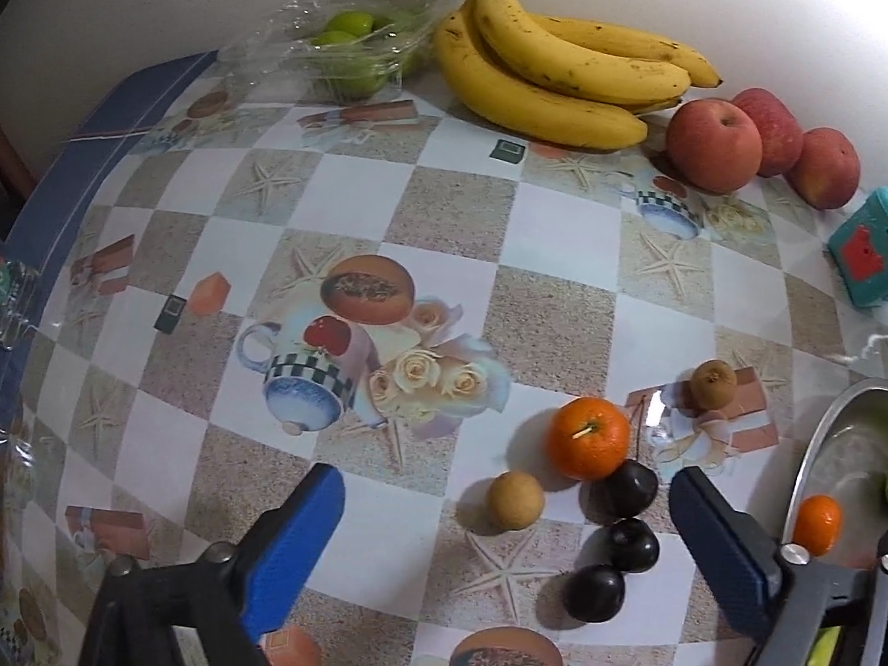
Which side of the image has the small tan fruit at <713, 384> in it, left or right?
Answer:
right
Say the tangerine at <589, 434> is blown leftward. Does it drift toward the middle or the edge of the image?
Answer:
the middle
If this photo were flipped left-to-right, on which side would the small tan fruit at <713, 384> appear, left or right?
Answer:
left
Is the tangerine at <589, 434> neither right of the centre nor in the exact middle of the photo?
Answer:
no
